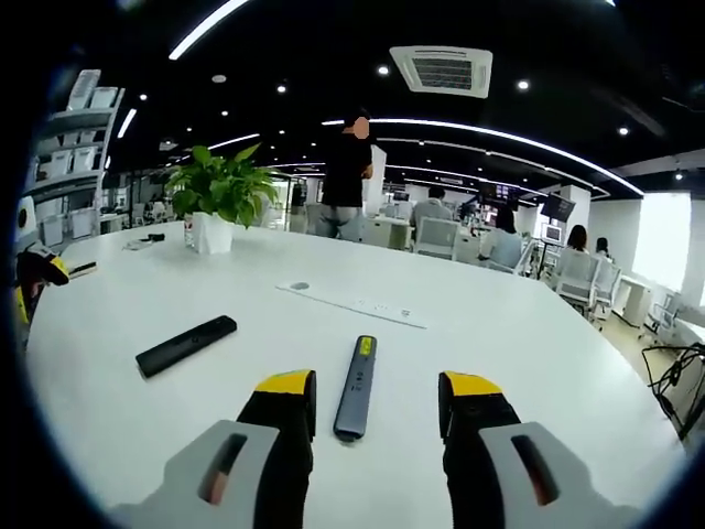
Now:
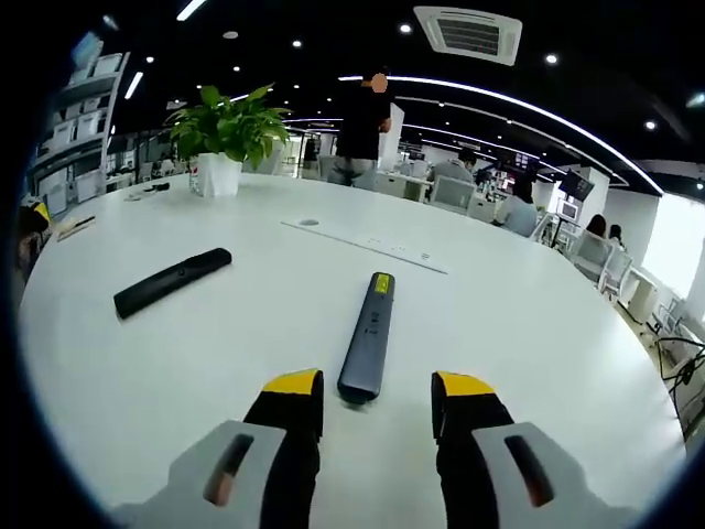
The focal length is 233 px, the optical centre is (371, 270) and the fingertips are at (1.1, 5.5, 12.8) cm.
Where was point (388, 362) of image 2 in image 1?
[372, 411]
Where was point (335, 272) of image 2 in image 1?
[325, 336]
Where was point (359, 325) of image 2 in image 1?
[347, 383]
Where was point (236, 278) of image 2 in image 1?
[240, 343]
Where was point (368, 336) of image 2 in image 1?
[354, 392]
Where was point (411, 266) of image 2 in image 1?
[392, 324]
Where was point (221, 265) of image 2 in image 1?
[228, 332]
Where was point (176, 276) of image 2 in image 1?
[191, 342]
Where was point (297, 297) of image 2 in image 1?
[295, 360]
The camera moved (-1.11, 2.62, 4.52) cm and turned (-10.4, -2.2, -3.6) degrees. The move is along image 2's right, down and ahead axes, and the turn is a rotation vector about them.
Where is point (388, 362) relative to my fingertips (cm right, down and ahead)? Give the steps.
Same point in image 1: (372, 411)
Lens distortion: too large to triangulate
Depth ≈ 15.4 cm
Right of the camera ≈ 1.2 cm
Down from the camera ≈ 6.5 cm
Offset = (right, down, depth) − fingertips = (1.2, 6.5, 15.4) − (1.1, 5.5, 12.8) = (0.1, 1.0, 2.6) cm
Between the fingers? no
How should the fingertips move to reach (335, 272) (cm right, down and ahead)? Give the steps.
Same point in image 1: (325, 336)
Lens distortion: too large to triangulate
Depth ≈ 25.7 cm
Right of the camera = (x − centre x) × depth / focal length = (335 − 371) × 25.7 / 233 = -4.0 cm
Down from the camera = (y − centre y) × depth / focal length = (272 − 270) × 25.7 / 233 = 0.2 cm
Offset = (right, down, depth) − fingertips = (-4.0, 0.2, 25.7) − (1.1, 5.5, 12.8) = (-5.1, -5.3, 12.9) cm
Between the fingers? no
